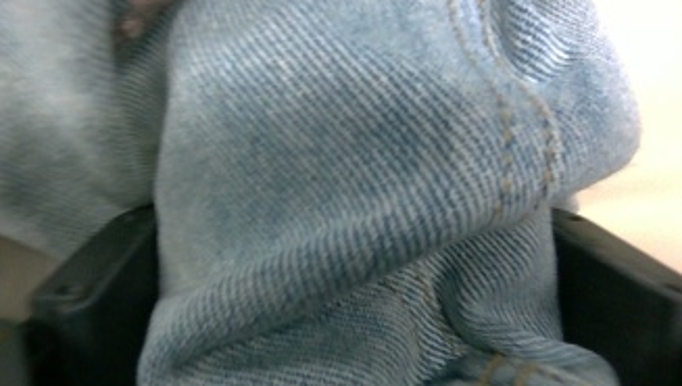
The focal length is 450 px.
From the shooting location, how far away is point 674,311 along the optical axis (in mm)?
68

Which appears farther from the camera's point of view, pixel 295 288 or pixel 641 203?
pixel 641 203

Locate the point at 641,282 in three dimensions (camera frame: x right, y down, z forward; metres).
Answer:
(0.046, 0.014, 0.072)

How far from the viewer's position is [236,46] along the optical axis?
2.56 inches

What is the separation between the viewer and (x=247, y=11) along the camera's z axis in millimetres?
67

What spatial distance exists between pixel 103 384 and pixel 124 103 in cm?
4.7

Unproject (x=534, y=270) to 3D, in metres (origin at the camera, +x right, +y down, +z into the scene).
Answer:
(0.031, 0.012, 0.075)

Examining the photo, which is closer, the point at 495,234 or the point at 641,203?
the point at 495,234

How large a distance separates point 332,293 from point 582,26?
2.19 inches

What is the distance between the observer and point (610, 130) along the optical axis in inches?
2.84

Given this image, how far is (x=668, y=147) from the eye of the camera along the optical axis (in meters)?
0.124

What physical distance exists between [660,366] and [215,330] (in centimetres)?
6.5

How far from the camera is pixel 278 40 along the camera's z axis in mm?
64

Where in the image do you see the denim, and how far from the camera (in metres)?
[363,134], 0.061 metres

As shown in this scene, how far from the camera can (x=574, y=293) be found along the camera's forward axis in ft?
0.271

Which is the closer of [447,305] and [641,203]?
[447,305]

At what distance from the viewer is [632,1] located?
0.123 m

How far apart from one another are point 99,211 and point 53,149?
15 millimetres
